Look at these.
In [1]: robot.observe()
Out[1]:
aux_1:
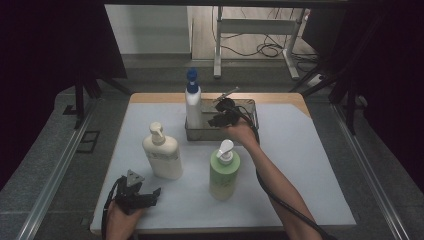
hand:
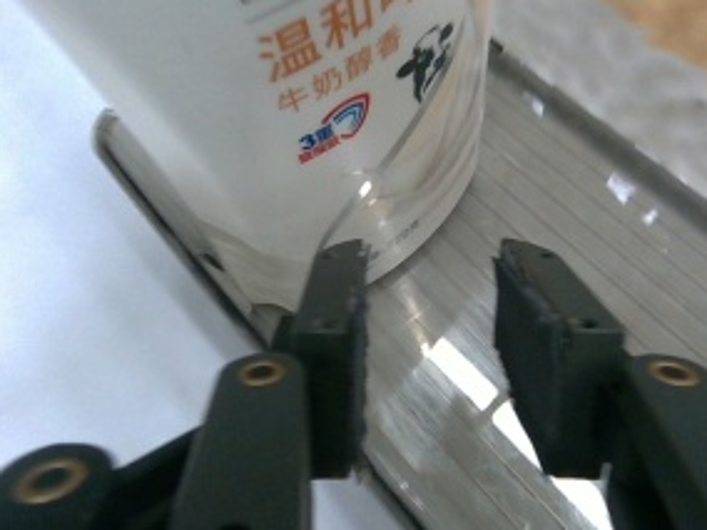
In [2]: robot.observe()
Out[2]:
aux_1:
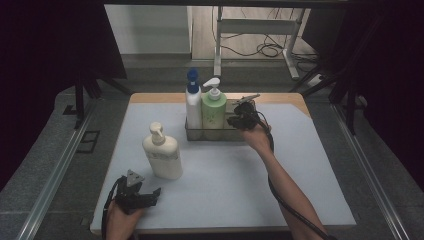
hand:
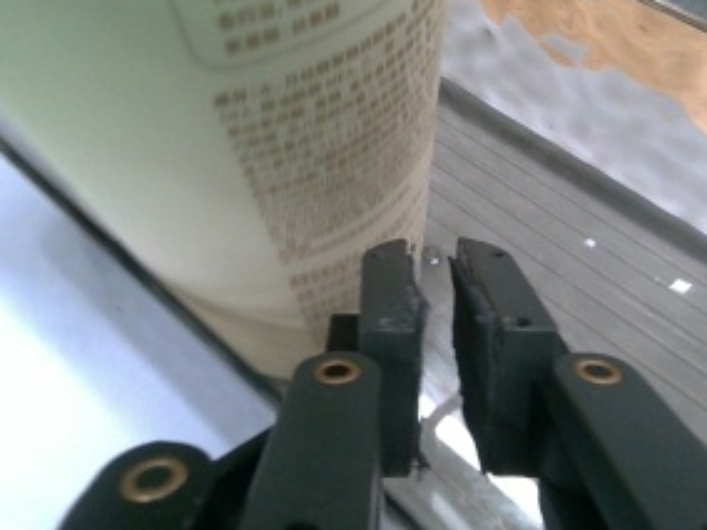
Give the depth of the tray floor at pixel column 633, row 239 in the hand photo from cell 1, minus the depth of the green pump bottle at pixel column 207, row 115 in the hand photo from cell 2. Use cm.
11.9 cm
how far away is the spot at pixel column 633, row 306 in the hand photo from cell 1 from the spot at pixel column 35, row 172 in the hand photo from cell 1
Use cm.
24.3 cm
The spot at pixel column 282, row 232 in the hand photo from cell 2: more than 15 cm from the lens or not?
no
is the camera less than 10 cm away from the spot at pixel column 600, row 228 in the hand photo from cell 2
no
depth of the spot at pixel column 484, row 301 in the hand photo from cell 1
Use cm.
18.7 cm
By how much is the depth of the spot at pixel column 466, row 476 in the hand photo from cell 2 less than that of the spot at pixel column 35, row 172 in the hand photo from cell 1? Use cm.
6.9 cm
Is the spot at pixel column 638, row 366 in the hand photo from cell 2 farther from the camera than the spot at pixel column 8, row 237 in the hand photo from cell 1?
no
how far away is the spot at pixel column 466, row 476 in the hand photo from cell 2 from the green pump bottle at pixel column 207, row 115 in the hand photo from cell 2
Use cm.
13.9 cm
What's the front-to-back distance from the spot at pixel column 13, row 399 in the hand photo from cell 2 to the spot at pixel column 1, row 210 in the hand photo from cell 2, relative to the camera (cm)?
3.5 cm
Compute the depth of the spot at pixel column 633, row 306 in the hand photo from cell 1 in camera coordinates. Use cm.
17.9 cm
